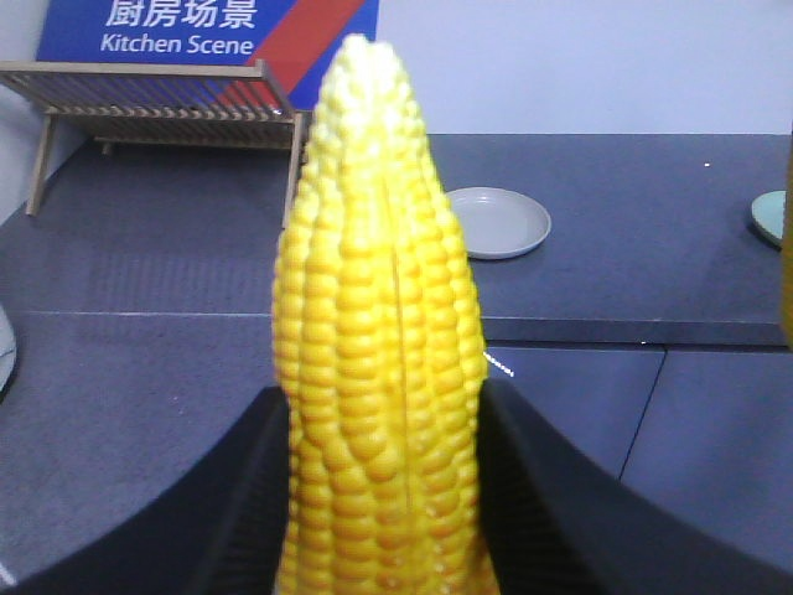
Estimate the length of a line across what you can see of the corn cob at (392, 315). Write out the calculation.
Actual span ≈ 3.9 cm
Edge pixels: (274, 318), (478, 313)
Span in the image = √((478 − 274)² + (318 − 313)²) = 204 px
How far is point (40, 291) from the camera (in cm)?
82.9
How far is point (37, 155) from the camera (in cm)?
102.5
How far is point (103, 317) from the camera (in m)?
0.783
